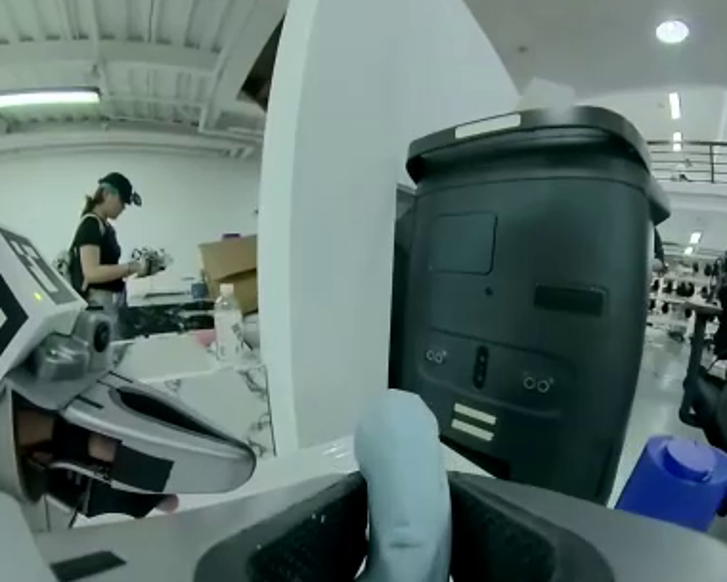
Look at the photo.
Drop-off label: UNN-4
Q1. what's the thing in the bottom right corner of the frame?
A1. It's a blue plastic container with a round cap-like top.

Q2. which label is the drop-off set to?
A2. The drop-off label is UNN-4.

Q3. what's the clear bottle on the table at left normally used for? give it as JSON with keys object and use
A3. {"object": "bottle", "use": "holding drinks or other liquids"}

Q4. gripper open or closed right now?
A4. It's closed around a pale blue-grey object.

Q5. Could you estimate how far the tall black bin located at (534, 301) is from the camera? In feet, please.
A5. ~1.5 feet

Q6. How far is the spot at (305, 253) from where the picture was taken? In feet, please.
A6. ~1.8 feet

Q7. Depth to the spot at (446, 110), please. In feet, please.
A7. ~6.4 feet

